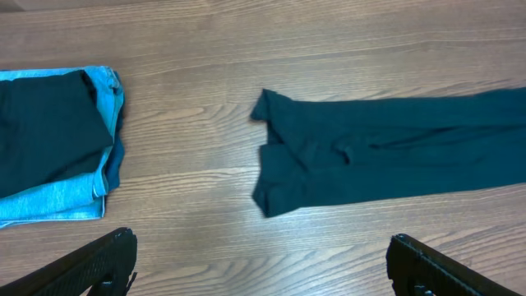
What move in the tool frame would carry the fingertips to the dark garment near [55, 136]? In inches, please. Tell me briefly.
Go 11.8 inches left, 3.2 inches down and 11.0 inches forward.
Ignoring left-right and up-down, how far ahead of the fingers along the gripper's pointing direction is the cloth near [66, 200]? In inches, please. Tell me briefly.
Roughly 10.2 inches.
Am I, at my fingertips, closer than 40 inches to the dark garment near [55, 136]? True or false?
True.
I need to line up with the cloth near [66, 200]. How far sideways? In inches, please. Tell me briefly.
Maybe 11.9 inches left.
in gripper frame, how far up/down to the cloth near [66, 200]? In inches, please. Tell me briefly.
Move the gripper 7.0 inches down.
